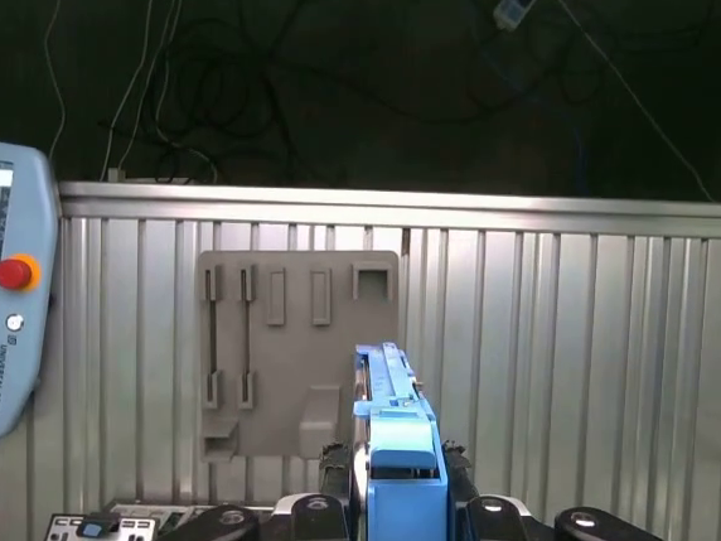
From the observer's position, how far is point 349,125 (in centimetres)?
133.9

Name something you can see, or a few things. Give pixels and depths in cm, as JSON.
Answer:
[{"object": "ribbed table", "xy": [585, 383], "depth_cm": 53.3}, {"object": "grey tray", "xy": [295, 344], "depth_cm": 52.1}, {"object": "disk", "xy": [391, 428], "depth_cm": 14.1}]

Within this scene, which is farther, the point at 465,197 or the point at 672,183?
the point at 672,183

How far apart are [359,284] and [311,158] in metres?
0.90

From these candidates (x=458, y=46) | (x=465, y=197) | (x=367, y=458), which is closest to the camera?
(x=367, y=458)

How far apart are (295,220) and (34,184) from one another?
25.6 centimetres

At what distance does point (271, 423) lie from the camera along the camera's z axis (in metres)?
0.53

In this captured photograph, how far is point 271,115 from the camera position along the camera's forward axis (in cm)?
134.1

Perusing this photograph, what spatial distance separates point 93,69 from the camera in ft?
4.44

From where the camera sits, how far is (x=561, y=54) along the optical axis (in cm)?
132.5

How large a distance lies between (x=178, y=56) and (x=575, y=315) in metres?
1.25

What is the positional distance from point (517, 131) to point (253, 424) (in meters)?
1.11

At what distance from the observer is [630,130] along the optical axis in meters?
1.34

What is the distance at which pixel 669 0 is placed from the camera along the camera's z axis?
4.343ft

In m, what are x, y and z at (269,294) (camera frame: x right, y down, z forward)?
(-0.094, 0.025, 0.511)

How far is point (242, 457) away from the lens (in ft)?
1.74

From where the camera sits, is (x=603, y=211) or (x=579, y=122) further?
(x=579, y=122)

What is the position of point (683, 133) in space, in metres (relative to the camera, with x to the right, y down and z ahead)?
(0.877, -0.373, 1.344)
